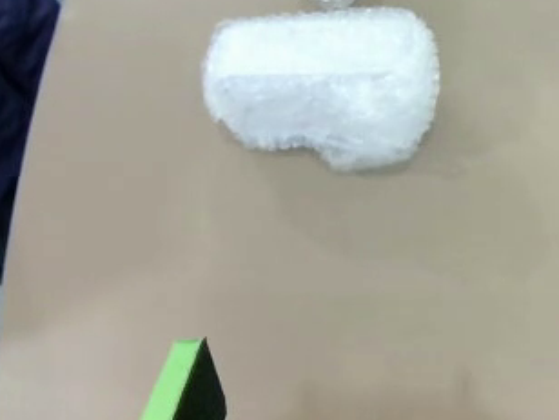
The image puts the spot at <240, 344> at a depth of 17.7 inches.
The distance from the camera to the spot at <467, 317> is 16.5 inches.
Measured from the camera, the spot at <238, 175> is 19.1 inches away.
Judging by eye, the spot at <360, 248> is 17.7 inches from the camera.
From the camera, the spot at <173, 91> is more distant than the spot at <547, 364> by 4.7 inches.
The estimated distance from the spot at <467, 317> to the spot at <240, 344> is 6.1 inches.
